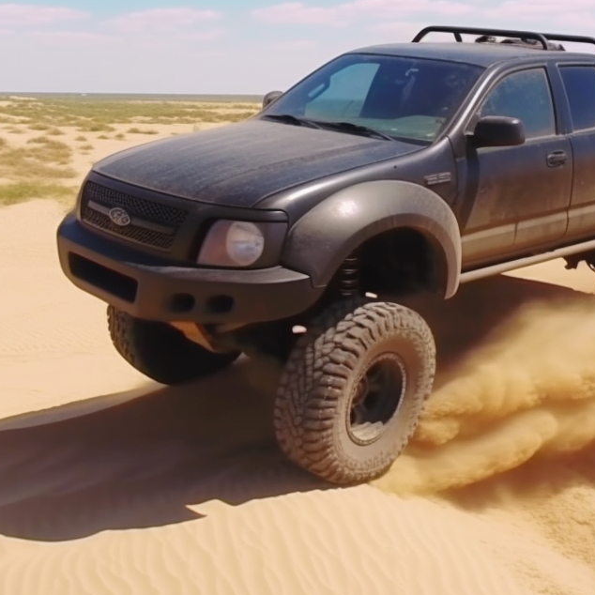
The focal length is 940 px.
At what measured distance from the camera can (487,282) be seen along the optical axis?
718 cm

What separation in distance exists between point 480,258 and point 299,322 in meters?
1.20

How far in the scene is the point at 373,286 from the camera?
5.16m

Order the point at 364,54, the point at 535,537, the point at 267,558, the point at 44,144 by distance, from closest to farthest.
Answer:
the point at 267,558, the point at 535,537, the point at 364,54, the point at 44,144

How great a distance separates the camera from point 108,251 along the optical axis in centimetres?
453

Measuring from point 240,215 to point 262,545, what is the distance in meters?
1.46

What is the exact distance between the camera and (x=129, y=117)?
2101 inches

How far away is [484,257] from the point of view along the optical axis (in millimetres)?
5246

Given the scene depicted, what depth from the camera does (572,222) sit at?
5769 millimetres

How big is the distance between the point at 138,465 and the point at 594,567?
243 centimetres

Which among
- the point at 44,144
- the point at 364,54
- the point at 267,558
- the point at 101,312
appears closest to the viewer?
the point at 267,558

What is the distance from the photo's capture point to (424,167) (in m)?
4.70

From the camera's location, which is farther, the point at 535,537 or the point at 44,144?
the point at 44,144

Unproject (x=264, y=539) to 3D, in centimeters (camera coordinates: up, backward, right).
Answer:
(-107, -423, -14)

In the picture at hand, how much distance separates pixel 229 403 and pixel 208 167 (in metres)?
1.84

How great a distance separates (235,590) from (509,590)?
126 cm

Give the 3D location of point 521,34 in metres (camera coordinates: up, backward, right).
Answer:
(1.79, -6.21, 1.52)

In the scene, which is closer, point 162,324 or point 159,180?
point 159,180

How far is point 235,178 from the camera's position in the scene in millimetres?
4357

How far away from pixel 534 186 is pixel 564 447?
156 centimetres

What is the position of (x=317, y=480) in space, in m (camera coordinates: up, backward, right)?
(-0.91, -4.74, 0.10)

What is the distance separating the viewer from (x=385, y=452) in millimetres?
4756
